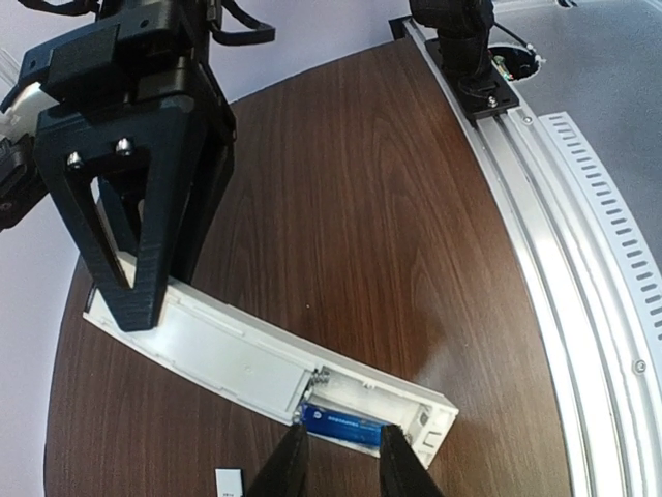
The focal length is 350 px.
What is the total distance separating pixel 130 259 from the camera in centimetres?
11.6

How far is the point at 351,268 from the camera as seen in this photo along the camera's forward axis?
13.00 inches

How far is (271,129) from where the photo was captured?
0.485m

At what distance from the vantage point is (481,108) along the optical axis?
1.158 feet

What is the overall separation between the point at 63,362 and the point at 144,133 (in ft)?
1.870

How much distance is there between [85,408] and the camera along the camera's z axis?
376mm

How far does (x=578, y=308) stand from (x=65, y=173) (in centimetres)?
33.1

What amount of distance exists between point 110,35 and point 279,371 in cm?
12.4

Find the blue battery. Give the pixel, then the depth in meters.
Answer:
[347, 429], 0.113 meters

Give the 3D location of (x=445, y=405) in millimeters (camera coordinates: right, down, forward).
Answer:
(40, 56, 121)

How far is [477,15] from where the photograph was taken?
287mm

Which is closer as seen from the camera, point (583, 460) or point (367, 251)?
point (583, 460)

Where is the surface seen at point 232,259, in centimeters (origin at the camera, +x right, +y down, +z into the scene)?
(-12.5, 0.0, 39.0)

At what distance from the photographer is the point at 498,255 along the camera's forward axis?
0.284m

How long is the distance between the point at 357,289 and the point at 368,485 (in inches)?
6.75

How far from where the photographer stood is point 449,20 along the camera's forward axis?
30.2 cm

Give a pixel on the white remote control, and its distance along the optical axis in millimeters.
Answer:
(208,347), 114 millimeters

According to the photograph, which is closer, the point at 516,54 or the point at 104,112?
the point at 104,112

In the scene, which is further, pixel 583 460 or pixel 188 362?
pixel 583 460
